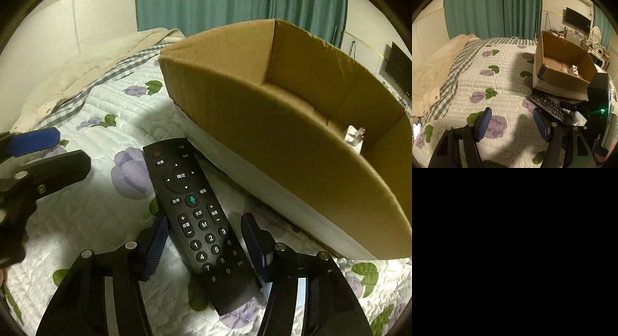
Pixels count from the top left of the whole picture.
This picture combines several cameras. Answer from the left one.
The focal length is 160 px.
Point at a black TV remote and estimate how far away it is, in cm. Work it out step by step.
Location: (198, 220)
Opposite edges: (171, 237), (223, 211)
Span in the image = √((223 − 171)² + (237 − 211)²) = 58 px
True span ≈ 4.3 cm
Distance = focal length × true span ÷ span in the image = 160 × 4.3 ÷ 58 = 11.9 cm
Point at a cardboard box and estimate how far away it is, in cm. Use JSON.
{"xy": [283, 124], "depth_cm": 5.3}
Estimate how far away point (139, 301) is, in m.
0.044
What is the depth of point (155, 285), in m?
0.087
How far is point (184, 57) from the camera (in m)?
0.083
